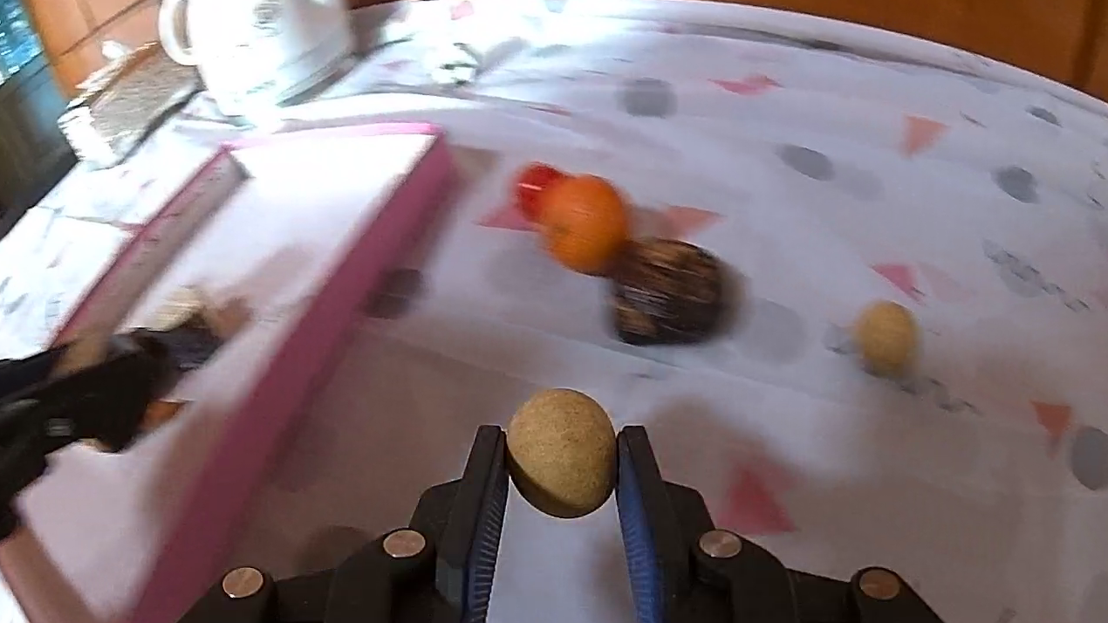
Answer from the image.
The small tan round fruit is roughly 2.3 cm across.
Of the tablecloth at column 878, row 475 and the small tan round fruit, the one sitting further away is the tablecloth.
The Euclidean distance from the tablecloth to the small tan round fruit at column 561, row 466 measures 11.6 cm.
